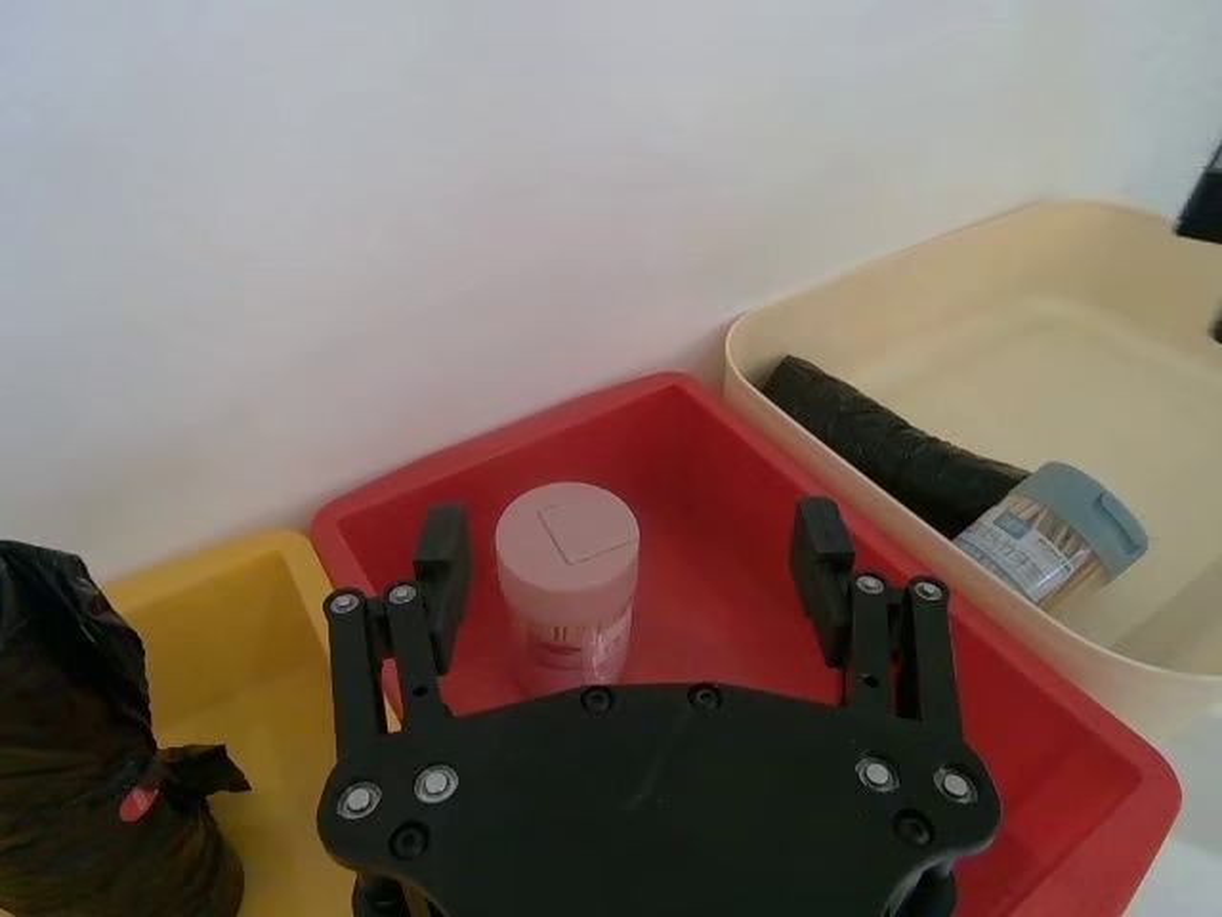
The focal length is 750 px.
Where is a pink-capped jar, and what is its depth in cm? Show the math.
Pixel: (568, 610)
Endpoints: (502, 595), (638, 572)
Apparent span = sqrt((638 - 502)^2 + (595 - 572)^2) = 138 px
Physical span: about 4.7 cm
Depth = focal length * physical span / apparent span = 750 * 4.7 / 138 = 25.5 cm
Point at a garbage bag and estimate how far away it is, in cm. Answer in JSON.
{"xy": [896, 446], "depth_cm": 35.1}
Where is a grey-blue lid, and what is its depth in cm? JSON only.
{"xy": [1096, 511], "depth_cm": 28.5}
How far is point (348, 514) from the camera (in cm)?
27.9
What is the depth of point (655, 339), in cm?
36.3
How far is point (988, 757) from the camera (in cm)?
25.9
